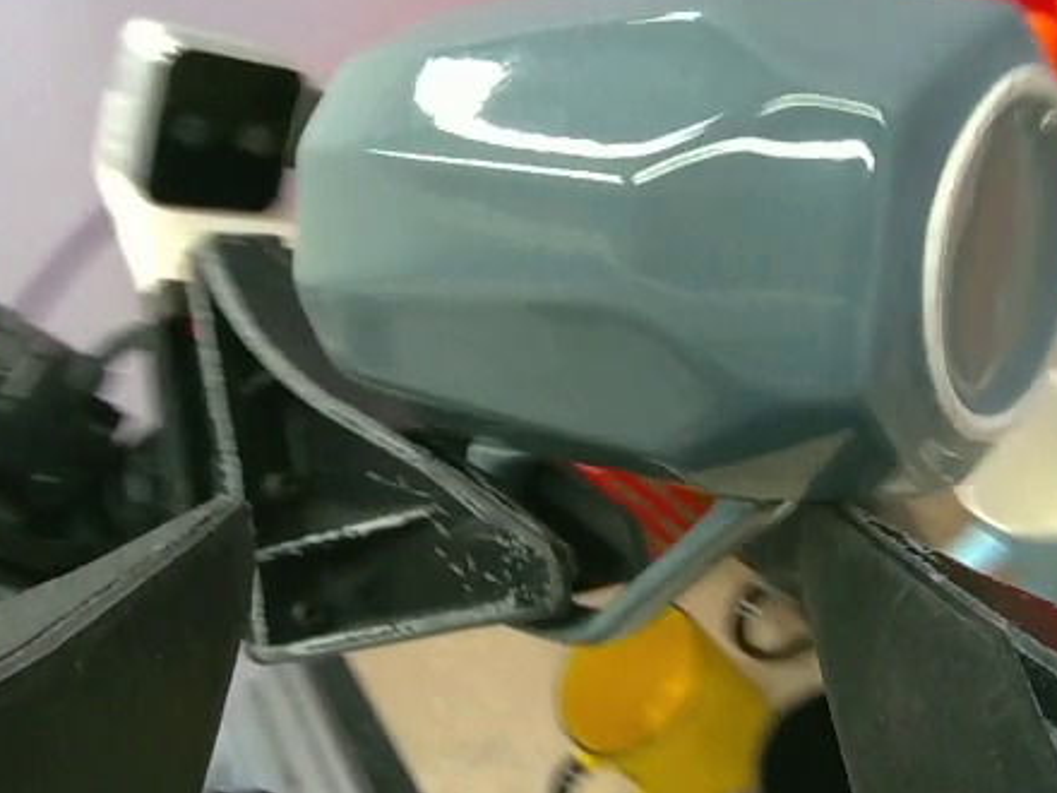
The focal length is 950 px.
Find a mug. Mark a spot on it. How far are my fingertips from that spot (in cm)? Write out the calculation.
Where the fingertips would meet: at (521, 518), depth: about 14.9 cm
Mug: at (659, 707), depth: about 48.4 cm
Ahead = object depth - fingertip depth = 48.4 - 14.9 = 33.5 cm
Right of the fingertips: about 6.7 cm
Down from the fingertips: about 13.8 cm
Straight-line distance = sqrt(ahead^2 + right^2 + down^2) = sqrt(33.5^2 + 6.7^2 + 13.8^2) = 36.8 cm
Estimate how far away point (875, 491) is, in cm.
12.4
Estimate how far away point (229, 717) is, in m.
0.837
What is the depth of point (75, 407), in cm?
27.0
